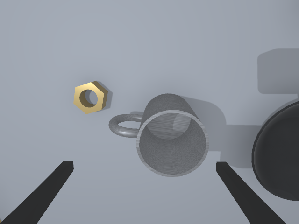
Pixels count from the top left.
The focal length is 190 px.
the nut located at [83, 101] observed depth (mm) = 267
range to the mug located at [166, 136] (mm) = 282
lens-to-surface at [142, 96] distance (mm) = 273
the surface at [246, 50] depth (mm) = 252
